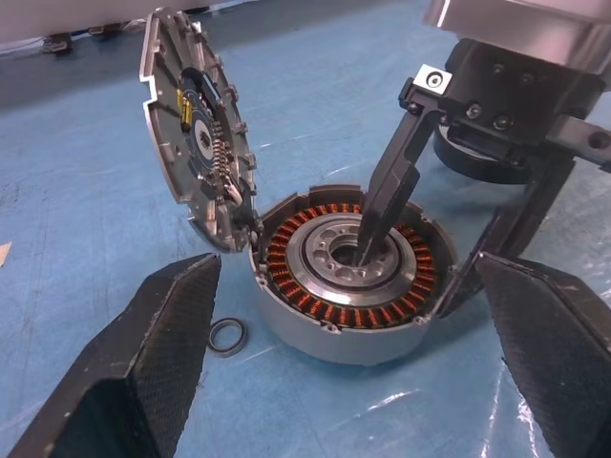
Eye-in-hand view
From the lid at (192, 134) to the motor housing at (348, 277) it is 89mm.
Ranking the motor housing at (348, 277) and the lid at (192, 134) by depth, the farther comes out as the motor housing.
Between pixel (137, 371) and pixel (493, 104), the more distant from the lens is pixel (493, 104).
The estimated depth of pixel (77, 311) from the camera is 210mm.
In this photo, of pixel (570, 390) and pixel (280, 139), the one closer to the camera is pixel (570, 390).
The depth of pixel (593, 38) is 107mm.
The direct distance between pixel (182, 422) and pixel (570, 390) works out to 74mm.
Between pixel (493, 104) and pixel (77, 311), the distance is 230mm.
